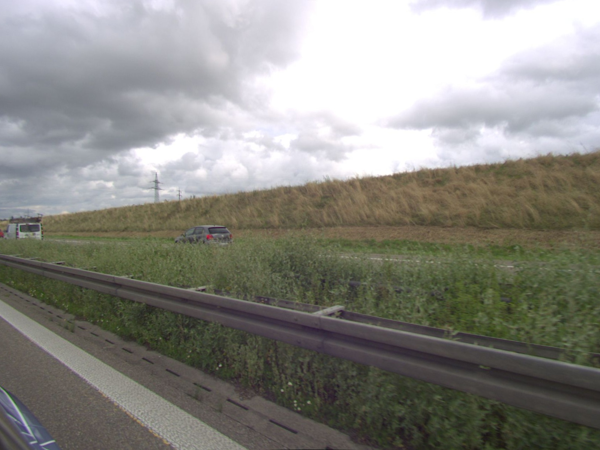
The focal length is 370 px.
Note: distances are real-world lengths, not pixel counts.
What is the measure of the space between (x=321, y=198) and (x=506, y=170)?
15.0 meters

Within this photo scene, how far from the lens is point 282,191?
38.9 meters

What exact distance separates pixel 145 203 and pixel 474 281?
6778cm

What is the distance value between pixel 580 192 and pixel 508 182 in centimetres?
413

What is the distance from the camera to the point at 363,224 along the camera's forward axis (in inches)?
1040

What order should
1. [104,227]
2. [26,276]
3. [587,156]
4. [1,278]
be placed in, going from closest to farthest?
1. [26,276]
2. [1,278]
3. [587,156]
4. [104,227]

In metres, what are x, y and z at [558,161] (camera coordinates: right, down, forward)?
(16.02, -3.81, 22.52)

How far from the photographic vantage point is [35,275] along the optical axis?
9.22m

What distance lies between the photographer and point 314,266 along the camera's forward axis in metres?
5.00

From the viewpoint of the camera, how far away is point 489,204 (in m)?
21.5

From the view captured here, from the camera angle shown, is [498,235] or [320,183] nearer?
[498,235]

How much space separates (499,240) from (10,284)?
2027 centimetres

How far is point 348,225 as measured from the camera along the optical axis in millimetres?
27131

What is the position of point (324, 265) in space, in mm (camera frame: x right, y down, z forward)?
(335, 539, 5103)

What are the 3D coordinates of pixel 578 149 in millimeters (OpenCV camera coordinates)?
(17338, -4543, 22629)

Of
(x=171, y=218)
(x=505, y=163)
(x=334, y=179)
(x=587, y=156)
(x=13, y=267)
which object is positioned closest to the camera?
(x=13, y=267)

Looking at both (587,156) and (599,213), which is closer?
(599,213)

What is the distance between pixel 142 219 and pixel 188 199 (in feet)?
23.9

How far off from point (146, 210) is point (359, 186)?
4002 cm

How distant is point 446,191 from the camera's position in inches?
976

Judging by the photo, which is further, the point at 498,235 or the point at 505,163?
the point at 505,163

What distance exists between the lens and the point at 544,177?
70.8 feet

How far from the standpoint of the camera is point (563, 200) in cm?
1950
